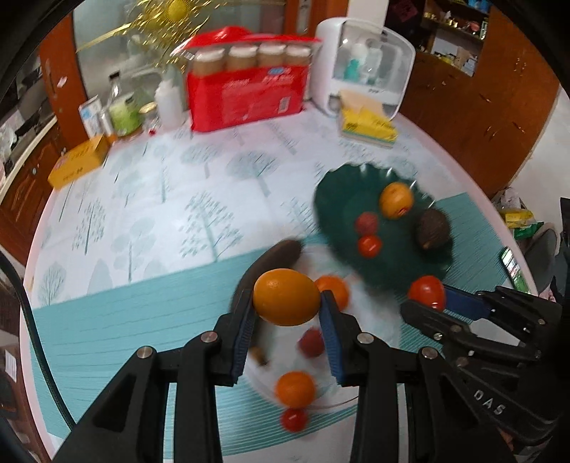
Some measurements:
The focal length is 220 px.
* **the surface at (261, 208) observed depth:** 12.5 in.
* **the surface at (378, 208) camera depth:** 12.9 in.
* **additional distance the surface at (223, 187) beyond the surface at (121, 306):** 4.7 in.
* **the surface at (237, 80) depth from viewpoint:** 13.5 in.
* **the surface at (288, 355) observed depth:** 8.4 in.
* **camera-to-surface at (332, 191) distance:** 12.9 in.
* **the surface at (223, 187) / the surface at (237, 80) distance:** 9.2 in.
